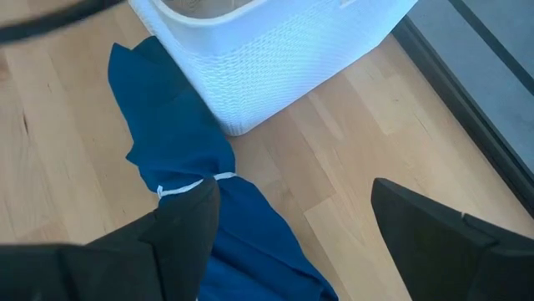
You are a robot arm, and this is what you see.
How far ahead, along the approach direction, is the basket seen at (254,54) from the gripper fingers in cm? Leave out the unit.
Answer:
7.8
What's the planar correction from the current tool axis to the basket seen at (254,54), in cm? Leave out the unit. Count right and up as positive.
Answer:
(-1.7, 5.1)
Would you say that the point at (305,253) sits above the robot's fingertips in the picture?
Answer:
no
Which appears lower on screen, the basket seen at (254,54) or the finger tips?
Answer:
the finger tips
